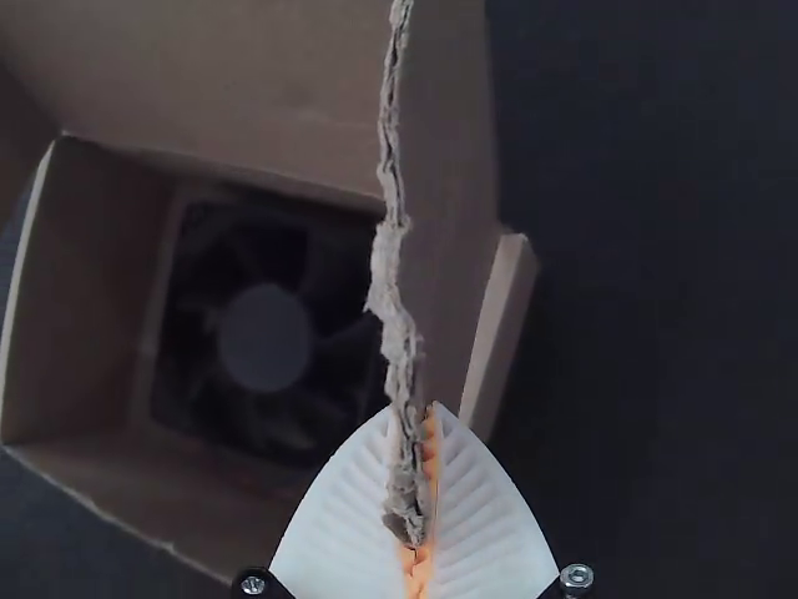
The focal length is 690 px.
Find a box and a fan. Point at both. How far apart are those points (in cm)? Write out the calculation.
Box: pixel (75, 313), depth ≈ 25.3 cm
Fan: pixel (263, 338), depth ≈ 26.4 cm
Gap across the image ≈ 8.2 cm
Depth gap = 26.4 − 25.3 = 1.1 cm
Total distance = √(gap across the image² + depth gap²) = √(8.2² + 1.1²) = 8.3 cm
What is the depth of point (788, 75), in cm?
23.6
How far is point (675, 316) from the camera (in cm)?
24.8
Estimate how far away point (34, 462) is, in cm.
22.2
